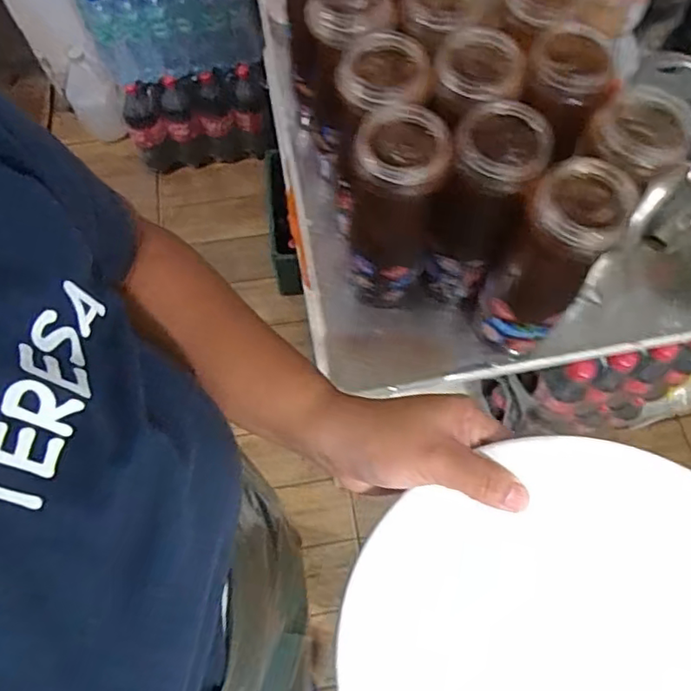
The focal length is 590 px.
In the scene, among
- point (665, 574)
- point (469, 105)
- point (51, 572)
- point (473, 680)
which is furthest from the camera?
point (469, 105)

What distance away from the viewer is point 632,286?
73.5cm

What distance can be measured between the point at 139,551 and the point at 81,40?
1.458 metres

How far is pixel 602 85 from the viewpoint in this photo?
47.9 cm

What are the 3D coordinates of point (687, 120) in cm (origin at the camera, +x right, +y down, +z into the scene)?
(28.0, -18.5, 47.4)

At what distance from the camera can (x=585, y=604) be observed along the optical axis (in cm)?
34.7

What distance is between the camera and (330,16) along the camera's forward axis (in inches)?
20.03

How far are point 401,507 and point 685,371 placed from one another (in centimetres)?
60.3

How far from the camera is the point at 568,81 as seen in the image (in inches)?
19.22

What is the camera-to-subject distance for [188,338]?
379 millimetres

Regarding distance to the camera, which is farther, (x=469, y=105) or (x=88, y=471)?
(x=469, y=105)

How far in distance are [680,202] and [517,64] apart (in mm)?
276

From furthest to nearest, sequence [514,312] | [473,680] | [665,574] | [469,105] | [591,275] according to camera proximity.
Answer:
1. [591,275]
2. [514,312]
3. [469,105]
4. [473,680]
5. [665,574]

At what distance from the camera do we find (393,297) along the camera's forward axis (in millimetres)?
643

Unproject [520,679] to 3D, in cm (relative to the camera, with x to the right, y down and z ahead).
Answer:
(10.0, 18.9, 35.5)

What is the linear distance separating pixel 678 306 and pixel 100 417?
717mm

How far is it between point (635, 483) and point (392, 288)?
0.345 m

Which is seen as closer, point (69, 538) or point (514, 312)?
point (69, 538)

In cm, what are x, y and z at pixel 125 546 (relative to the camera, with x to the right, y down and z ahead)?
(-8.5, 7.7, 23.5)

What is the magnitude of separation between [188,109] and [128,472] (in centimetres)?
145.6

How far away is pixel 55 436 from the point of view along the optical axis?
0.219 meters

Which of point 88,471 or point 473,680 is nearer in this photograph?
point 88,471

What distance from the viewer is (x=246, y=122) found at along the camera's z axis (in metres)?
1.540
